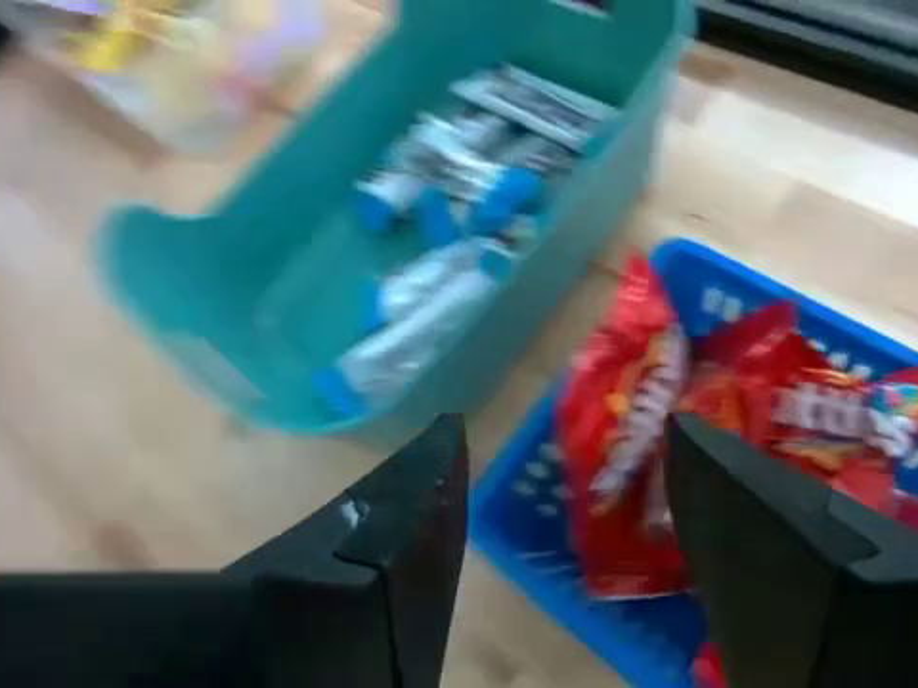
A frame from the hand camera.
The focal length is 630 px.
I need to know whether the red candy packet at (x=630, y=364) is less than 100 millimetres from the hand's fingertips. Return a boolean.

true

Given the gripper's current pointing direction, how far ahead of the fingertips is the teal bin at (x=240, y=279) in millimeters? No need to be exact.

Around 166 millimetres forward.

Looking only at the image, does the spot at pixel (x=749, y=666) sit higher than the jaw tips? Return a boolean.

False.

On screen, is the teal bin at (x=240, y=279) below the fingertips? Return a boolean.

False.

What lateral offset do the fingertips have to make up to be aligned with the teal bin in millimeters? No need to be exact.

Estimate: 134 millimetres to the left.

